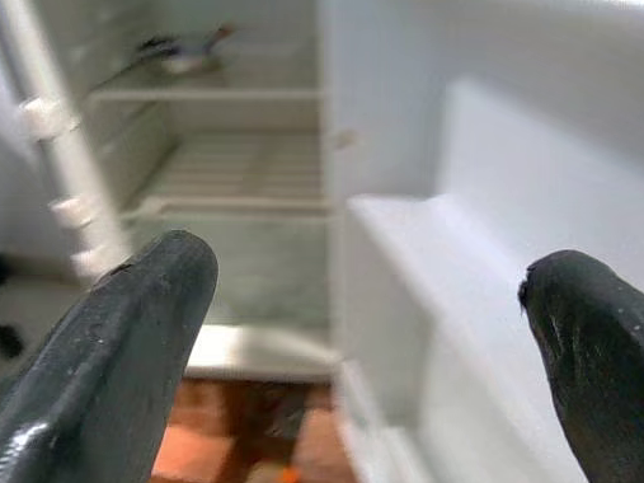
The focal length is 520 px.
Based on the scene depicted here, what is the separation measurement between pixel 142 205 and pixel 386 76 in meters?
0.45

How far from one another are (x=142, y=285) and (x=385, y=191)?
0.37 m

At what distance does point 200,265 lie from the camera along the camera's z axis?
0.09 meters

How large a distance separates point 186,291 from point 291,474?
0.86m

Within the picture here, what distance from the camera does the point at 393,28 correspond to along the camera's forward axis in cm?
36.5

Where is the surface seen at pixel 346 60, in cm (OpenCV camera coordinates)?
(1.8, -13.4, 38.3)

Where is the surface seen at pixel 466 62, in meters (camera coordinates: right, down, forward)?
(0.101, -0.125, 0.362)

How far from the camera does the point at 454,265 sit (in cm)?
34.9

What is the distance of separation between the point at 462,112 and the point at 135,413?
0.36 meters

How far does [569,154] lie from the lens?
27.5 centimetres

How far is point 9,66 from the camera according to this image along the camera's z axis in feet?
1.75

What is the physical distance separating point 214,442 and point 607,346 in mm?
870

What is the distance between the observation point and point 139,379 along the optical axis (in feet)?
0.23

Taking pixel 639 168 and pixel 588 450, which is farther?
pixel 639 168

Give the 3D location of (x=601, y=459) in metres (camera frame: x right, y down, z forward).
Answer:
(0.041, 0.032, 0.075)

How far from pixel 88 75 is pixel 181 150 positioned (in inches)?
8.53

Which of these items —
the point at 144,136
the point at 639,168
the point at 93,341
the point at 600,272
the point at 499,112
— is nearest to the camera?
the point at 93,341

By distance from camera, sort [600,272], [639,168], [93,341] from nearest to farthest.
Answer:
[93,341] < [600,272] < [639,168]

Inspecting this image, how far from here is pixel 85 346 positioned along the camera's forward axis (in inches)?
2.47

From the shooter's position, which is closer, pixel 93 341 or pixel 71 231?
pixel 93 341

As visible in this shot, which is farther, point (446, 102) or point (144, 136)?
point (144, 136)

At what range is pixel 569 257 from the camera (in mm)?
93

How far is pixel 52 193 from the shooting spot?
622mm
